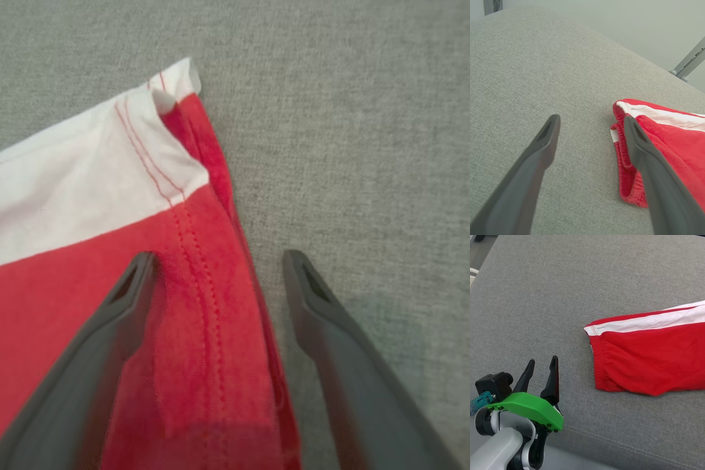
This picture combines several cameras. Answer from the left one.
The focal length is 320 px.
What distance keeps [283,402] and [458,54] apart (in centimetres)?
12.0

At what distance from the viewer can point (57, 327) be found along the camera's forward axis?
0.10 metres

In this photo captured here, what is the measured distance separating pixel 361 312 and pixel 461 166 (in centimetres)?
5.2

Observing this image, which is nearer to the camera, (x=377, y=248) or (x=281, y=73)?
(x=377, y=248)

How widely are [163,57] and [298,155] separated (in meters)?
0.07

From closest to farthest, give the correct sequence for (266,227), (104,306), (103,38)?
(104,306) < (266,227) < (103,38)

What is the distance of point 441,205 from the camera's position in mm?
96

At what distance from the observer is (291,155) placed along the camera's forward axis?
10.8 cm

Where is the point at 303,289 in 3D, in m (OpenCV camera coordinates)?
(0.018, 0.014, 0.087)

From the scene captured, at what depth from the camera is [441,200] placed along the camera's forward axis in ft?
0.32

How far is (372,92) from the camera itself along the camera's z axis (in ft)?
0.36

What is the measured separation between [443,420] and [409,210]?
0.06 metres

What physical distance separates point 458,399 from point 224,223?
0.249 feet

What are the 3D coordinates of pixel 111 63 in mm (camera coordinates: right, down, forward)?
(-53, -74, 135)

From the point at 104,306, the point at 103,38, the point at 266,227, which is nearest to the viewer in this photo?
the point at 104,306

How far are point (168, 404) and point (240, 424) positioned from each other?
2.0cm

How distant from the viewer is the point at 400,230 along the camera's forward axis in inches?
3.81

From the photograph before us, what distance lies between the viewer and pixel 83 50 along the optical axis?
142 mm

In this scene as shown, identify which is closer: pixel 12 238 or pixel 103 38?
pixel 12 238

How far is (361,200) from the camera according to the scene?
101mm

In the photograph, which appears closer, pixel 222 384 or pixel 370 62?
pixel 222 384

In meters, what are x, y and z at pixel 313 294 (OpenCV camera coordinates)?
(0.020, 0.015, 0.086)

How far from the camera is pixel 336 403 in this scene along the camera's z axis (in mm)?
68
